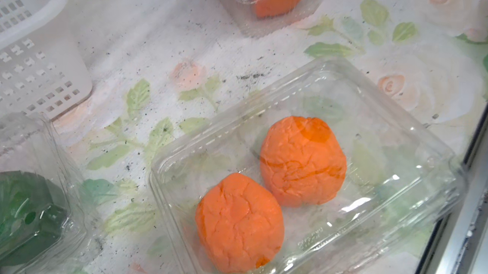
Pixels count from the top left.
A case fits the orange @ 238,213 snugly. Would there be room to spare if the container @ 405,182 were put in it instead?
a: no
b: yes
a
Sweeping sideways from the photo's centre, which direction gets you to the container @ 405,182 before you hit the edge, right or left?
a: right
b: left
a
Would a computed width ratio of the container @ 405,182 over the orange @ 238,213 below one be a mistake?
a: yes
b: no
a
